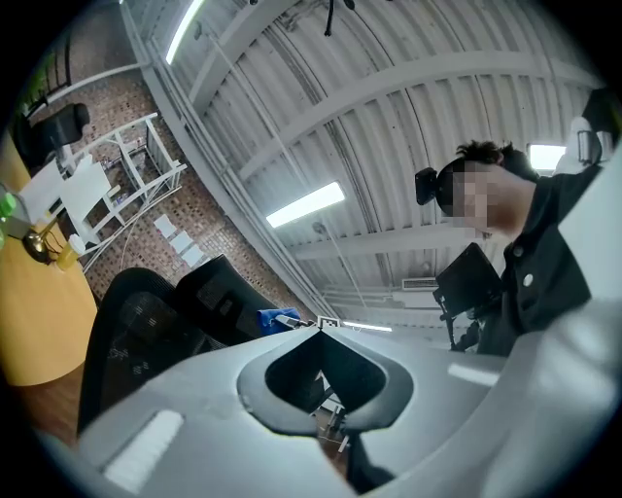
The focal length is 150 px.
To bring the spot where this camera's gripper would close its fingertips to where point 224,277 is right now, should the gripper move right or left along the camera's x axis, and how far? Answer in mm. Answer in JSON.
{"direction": "left", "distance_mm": 220}

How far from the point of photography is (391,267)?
2.33 meters

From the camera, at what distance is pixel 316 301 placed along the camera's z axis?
3404 millimetres

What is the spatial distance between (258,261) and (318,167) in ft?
6.27

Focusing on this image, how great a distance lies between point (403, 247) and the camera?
5.689 ft

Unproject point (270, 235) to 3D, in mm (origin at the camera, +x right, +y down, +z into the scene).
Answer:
(-788, -279, 2533)

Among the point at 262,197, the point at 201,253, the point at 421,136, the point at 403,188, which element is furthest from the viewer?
the point at 262,197

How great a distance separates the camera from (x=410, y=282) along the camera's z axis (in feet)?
6.78

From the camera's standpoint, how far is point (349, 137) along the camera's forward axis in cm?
135.5

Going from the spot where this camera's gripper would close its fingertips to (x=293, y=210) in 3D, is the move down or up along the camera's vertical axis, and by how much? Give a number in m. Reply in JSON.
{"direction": "up", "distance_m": 0.525}

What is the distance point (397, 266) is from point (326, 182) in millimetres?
1749

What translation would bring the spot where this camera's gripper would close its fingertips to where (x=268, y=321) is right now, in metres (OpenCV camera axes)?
(-0.139, 0.144, 0.273)

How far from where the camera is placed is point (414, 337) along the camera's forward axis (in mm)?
2951

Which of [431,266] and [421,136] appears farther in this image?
[431,266]

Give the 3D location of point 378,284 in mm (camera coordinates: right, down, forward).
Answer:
(1240, 646, 2714)

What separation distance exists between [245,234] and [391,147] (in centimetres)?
249.4

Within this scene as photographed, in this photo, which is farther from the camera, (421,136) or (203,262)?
(203,262)

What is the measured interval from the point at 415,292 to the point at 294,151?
2.76 meters

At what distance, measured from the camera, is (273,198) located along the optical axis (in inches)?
93.11

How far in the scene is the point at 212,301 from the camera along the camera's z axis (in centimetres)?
27.5

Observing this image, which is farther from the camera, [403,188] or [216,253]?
[216,253]

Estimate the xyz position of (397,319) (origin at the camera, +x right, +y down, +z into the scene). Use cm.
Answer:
(204.8, 170.4, 322.0)

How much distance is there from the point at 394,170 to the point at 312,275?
2.67 metres

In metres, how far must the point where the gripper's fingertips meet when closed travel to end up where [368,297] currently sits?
2.99

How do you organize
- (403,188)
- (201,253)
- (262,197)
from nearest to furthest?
(403,188) → (201,253) → (262,197)

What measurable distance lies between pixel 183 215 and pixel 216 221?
0.52m

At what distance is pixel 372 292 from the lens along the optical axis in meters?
2.71
